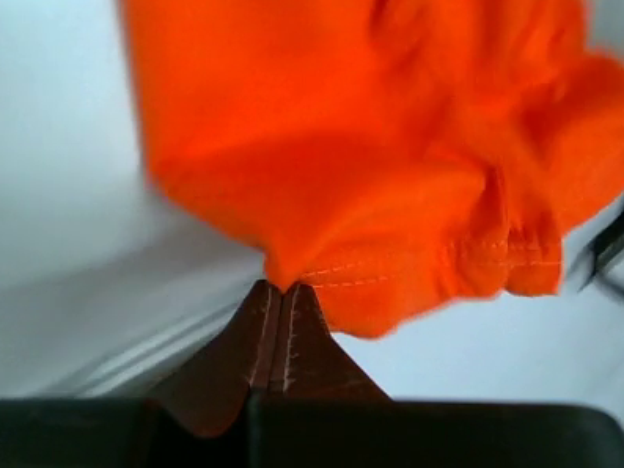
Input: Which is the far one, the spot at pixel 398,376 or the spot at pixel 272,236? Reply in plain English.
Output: The farther one is the spot at pixel 398,376.
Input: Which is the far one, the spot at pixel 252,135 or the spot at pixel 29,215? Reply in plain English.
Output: The farther one is the spot at pixel 252,135.
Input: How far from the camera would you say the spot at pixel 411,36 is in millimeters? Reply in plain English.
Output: About 205mm from the camera.
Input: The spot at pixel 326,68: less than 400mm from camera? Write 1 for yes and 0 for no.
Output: 1
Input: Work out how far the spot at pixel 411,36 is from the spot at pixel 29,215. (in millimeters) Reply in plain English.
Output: I get 131mm.
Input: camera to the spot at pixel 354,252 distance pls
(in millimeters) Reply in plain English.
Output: 179mm or so.
